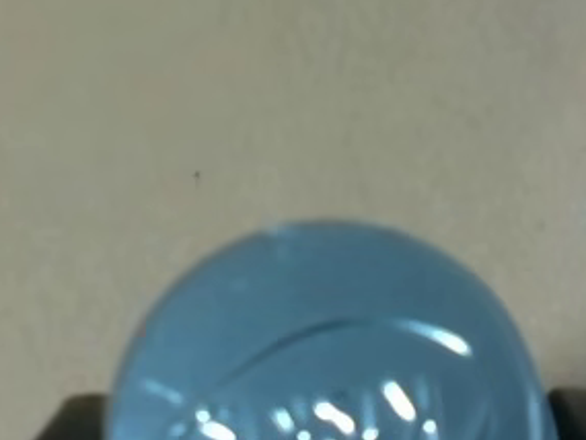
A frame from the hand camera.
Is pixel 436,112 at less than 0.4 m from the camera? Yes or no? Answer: yes
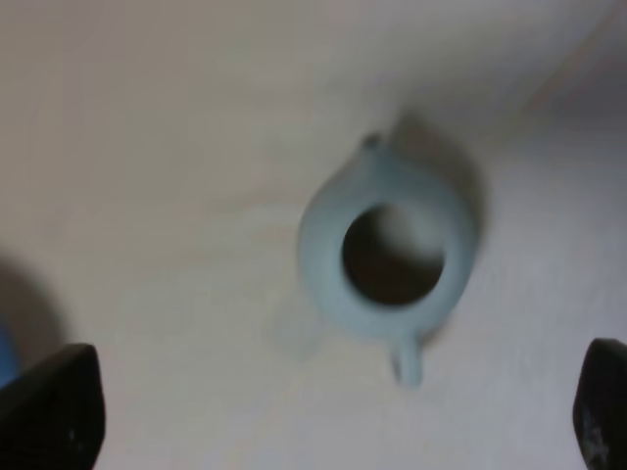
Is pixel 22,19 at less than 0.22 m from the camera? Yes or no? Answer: no
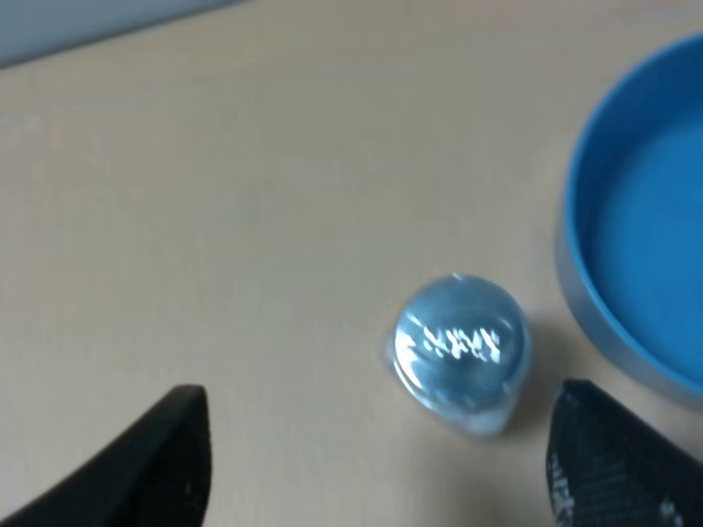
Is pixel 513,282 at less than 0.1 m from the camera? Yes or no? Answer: no
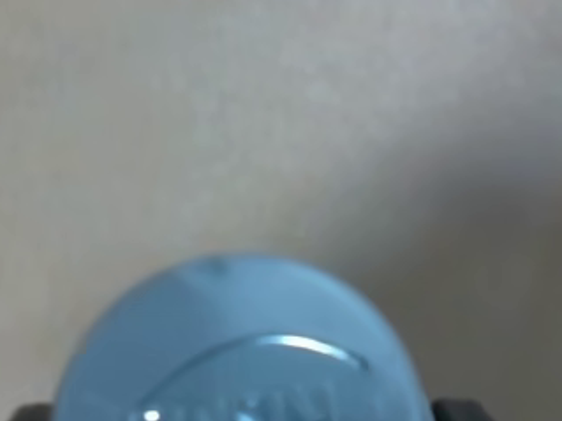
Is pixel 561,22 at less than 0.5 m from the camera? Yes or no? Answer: yes
